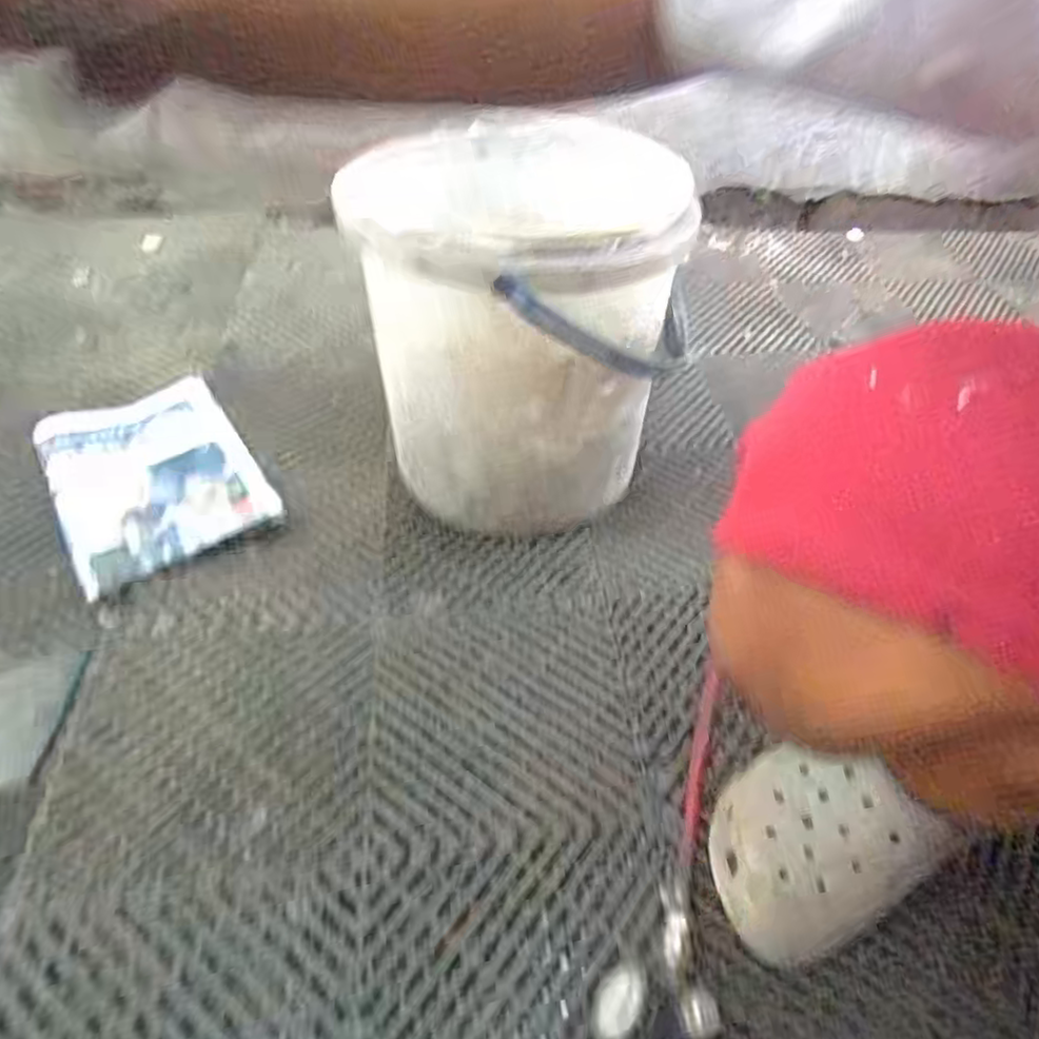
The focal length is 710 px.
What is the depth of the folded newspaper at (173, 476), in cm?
70.6
